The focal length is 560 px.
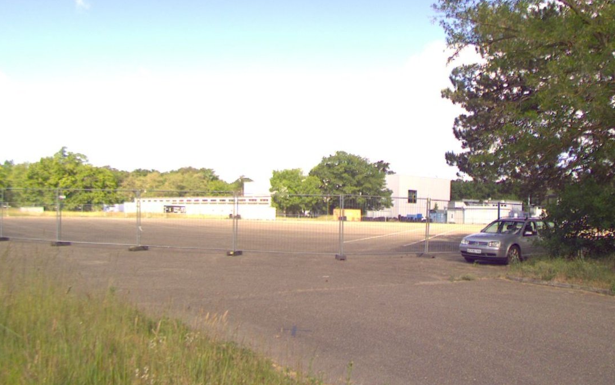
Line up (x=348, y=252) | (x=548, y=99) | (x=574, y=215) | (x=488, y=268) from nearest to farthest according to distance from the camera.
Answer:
(x=548, y=99) → (x=574, y=215) → (x=488, y=268) → (x=348, y=252)

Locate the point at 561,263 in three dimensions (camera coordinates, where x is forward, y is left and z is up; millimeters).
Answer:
(13113, -6101, -1639)

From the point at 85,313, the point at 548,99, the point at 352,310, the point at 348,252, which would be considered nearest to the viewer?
the point at 85,313

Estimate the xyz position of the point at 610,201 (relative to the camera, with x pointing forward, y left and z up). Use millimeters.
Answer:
(14563, -8085, -221)

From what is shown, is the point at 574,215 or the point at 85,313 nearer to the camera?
the point at 85,313

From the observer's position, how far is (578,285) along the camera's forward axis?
468 inches

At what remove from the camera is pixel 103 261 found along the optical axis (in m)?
15.2

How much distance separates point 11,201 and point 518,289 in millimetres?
19113

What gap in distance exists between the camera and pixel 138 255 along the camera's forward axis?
1753 centimetres

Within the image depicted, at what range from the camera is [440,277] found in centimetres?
1351

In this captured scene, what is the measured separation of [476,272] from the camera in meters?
14.6

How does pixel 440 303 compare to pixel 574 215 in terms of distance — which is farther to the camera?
pixel 574 215

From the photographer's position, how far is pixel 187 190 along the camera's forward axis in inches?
741

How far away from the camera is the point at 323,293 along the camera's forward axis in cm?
1018

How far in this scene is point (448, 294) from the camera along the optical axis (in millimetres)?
10384

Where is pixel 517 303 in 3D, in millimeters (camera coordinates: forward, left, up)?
(9295, -3575, -1817)

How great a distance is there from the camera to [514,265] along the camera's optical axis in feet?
48.8

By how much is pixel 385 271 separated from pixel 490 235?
4626mm

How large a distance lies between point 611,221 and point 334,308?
8.38 metres

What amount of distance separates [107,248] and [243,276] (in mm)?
8895

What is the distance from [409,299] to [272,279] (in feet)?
11.9

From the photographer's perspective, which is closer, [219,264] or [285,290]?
[285,290]

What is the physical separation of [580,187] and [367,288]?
7.49 m
